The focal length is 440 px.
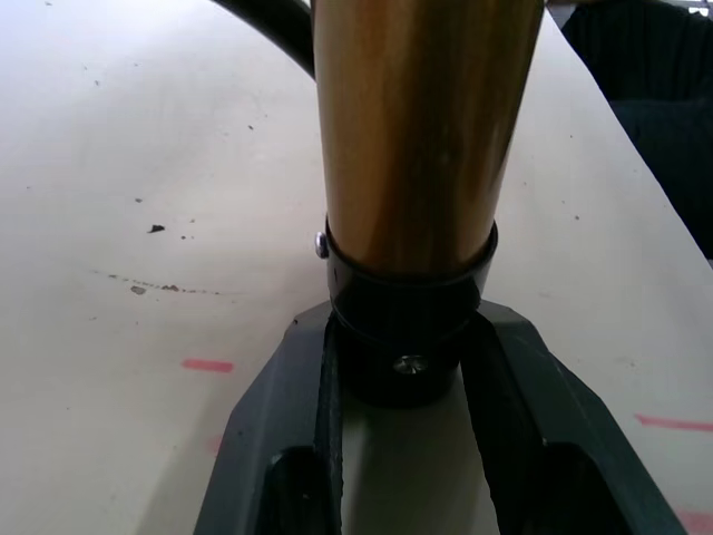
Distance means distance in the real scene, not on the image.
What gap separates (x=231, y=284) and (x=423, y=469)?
0.06 m

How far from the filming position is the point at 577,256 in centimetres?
13.1

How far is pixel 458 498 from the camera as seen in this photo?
0.08m

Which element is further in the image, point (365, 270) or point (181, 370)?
point (181, 370)

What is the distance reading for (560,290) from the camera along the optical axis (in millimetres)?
121

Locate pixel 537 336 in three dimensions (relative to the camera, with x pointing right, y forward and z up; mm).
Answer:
(30, 74, -11)

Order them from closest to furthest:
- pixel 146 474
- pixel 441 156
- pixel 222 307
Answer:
pixel 441 156 → pixel 146 474 → pixel 222 307

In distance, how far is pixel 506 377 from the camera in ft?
0.22

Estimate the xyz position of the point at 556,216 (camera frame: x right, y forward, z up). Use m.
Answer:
(0.065, 0.143, 0.017)

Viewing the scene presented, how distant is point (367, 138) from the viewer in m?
0.06

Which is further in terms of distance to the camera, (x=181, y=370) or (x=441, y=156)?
(x=181, y=370)

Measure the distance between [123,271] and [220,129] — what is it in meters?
0.07

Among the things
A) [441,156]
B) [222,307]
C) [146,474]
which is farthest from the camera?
[222,307]

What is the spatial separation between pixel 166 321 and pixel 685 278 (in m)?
0.14

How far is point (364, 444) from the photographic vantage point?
90 millimetres

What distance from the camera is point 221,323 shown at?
10.7 centimetres

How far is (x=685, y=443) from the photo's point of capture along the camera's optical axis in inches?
3.68

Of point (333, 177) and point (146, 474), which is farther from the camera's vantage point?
point (146, 474)

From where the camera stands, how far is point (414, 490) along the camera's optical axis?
8.4cm

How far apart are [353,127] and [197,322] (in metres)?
0.07

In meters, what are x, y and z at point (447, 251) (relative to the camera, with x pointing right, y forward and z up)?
(0.013, 0.064, 0.002)

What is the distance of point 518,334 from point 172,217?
103 millimetres

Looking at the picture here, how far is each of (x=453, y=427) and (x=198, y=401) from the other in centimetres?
5.4
